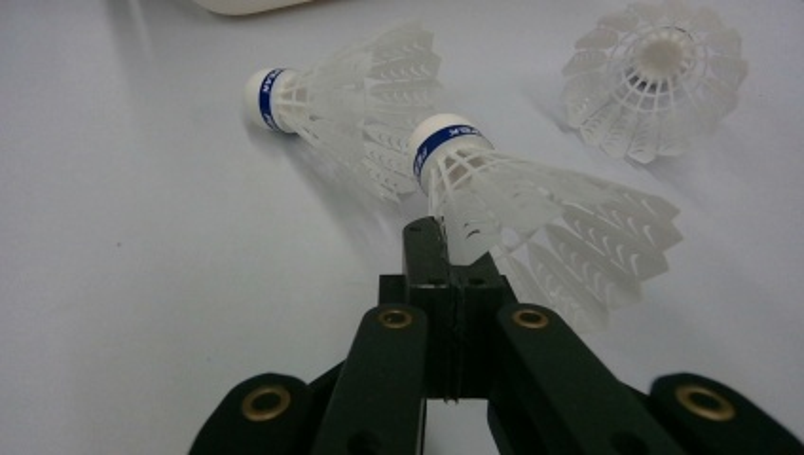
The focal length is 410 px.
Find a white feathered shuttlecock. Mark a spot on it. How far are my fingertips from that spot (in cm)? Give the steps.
Where the fingertips would meet: pixel (433, 251), depth ~ 11.2 cm
White feathered shuttlecock: pixel (577, 232), depth ~ 11.5 cm
Forward = object depth - fingertip depth = 11.5 - 11.2 = 0.3 cm
Right of the fingertips ~ 4.0 cm
Down from the fingertips ~ -0.5 cm
Distance = sqrt(forward**2 + right**2 + down**2) = sqrt(0.3**2 + 4.0**2 + (-0.5)**2) = 4.0 cm
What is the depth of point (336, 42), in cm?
22.3
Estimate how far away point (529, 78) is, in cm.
21.2
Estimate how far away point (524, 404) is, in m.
0.061
